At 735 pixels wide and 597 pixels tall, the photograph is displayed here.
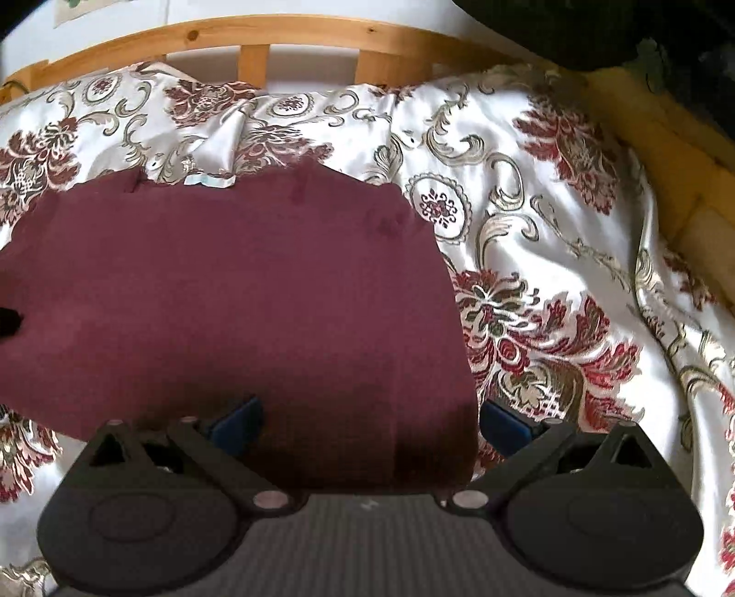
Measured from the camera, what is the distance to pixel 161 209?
0.813ft

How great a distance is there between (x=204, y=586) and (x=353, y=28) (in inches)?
23.17

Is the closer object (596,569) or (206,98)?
(596,569)

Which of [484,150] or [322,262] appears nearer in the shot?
[322,262]

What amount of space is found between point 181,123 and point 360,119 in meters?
0.27

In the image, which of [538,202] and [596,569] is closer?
[596,569]

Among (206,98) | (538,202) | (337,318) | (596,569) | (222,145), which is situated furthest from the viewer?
(206,98)

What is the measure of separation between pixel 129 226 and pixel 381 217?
217mm

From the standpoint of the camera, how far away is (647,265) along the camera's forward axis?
0.780ft

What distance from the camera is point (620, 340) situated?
0.577ft

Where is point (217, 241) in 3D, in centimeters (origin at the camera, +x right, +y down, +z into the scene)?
(-11.6, -6.0, 23.3)

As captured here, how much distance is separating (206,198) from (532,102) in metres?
0.38

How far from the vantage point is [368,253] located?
0.24 m

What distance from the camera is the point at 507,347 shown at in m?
0.21

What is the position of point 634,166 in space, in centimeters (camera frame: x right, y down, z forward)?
(33.3, -19.6, 30.2)

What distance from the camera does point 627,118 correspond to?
0.31 metres

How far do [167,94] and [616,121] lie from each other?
665mm

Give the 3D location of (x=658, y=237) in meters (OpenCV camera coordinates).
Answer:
(0.295, -0.086, 0.250)

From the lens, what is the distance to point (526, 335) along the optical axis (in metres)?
0.21

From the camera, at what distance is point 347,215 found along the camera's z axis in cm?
26.3

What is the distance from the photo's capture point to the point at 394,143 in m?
0.33

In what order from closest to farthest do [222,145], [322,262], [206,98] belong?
[322,262] < [222,145] < [206,98]

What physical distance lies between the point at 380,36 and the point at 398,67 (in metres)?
0.06
